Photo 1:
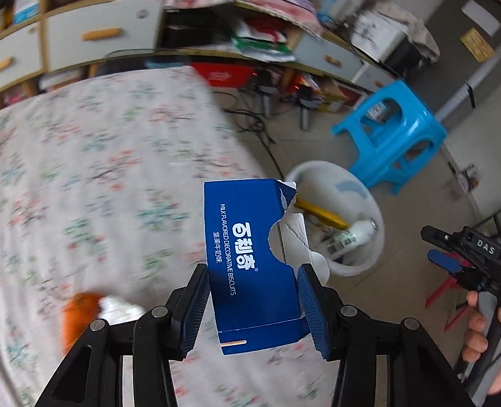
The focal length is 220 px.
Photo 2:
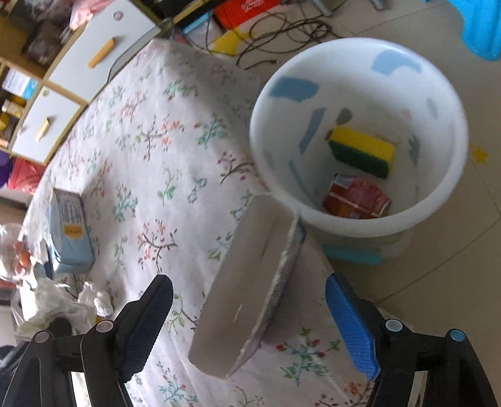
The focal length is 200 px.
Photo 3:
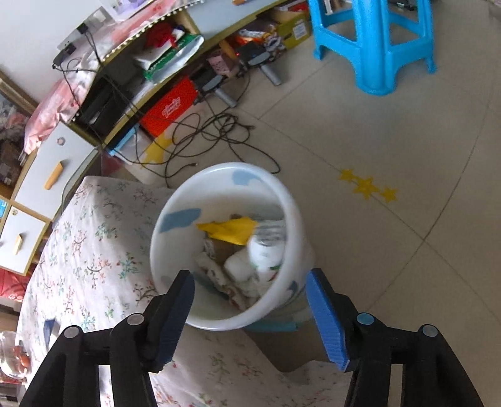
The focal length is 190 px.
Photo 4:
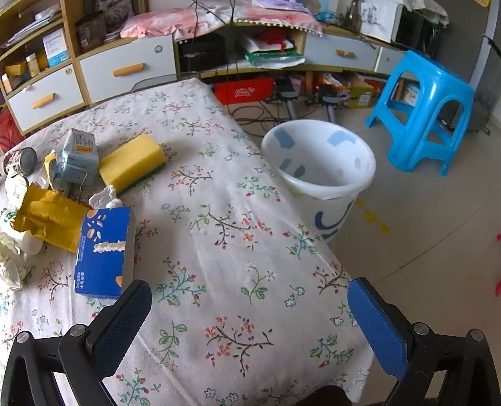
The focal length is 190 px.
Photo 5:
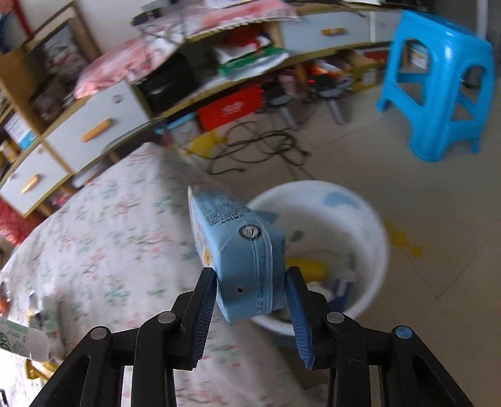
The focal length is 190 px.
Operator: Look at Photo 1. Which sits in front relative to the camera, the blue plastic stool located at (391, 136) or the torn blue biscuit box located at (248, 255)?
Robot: The torn blue biscuit box.
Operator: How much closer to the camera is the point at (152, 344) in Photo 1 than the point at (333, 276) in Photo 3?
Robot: 365 mm.
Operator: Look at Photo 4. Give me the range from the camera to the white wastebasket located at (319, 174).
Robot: ~439 mm.
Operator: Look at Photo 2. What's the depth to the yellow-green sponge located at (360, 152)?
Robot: ~246 mm.
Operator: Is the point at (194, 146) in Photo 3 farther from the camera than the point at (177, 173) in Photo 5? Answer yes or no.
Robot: Yes.
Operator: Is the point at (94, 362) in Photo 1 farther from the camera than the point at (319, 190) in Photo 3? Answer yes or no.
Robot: No.
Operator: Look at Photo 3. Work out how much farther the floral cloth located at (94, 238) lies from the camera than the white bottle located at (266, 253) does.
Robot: ~59 mm.
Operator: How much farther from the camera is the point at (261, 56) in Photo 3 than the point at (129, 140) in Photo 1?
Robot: 372 mm.
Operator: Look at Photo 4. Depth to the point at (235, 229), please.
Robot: ~225 mm.
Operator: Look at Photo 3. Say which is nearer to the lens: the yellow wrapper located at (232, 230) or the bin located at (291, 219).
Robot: The bin.
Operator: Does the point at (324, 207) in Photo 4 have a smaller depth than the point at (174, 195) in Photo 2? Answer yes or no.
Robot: No.
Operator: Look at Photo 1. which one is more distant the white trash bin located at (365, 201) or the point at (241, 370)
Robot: The white trash bin located at (365, 201).
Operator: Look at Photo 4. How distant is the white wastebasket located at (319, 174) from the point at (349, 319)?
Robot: ~327 mm.
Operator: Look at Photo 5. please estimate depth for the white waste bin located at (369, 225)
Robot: ~226 mm.
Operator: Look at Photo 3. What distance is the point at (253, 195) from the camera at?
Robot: ~285 mm.
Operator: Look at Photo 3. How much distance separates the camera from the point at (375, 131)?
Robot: ~487 mm.
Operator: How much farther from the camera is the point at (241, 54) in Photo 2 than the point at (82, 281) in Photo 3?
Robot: 295 mm.
